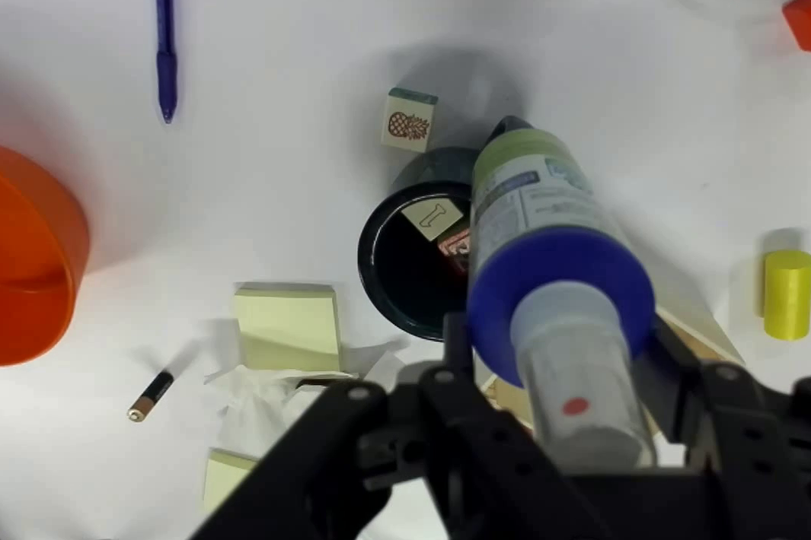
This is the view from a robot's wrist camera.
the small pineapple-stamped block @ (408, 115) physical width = 0.03 meters
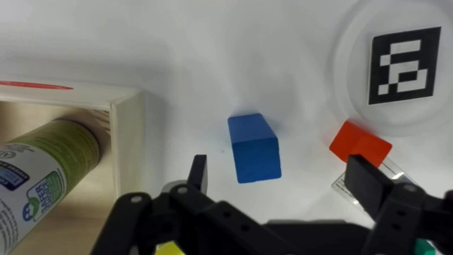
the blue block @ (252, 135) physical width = 0.03 meters
